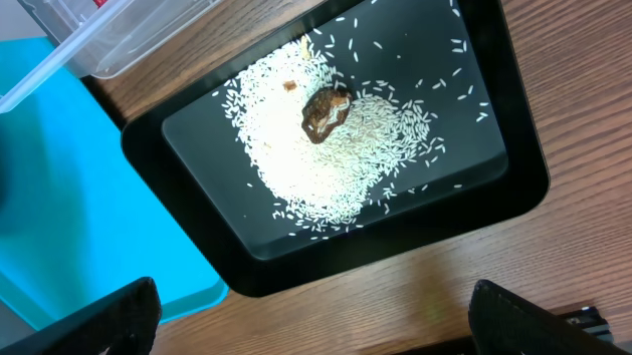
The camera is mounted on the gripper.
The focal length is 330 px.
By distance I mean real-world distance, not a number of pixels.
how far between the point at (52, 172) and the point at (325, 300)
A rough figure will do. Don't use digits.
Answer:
three hundred two millimetres
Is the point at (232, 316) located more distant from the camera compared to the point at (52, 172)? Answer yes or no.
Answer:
yes
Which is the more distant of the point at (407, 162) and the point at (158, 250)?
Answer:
the point at (158, 250)
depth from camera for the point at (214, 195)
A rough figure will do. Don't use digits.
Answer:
three hundred one millimetres
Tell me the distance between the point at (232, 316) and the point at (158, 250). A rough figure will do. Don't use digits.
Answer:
one hundred seventeen millimetres
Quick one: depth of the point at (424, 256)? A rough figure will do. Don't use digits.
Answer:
three hundred six millimetres
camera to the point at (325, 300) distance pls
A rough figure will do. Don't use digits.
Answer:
three hundred forty-nine millimetres
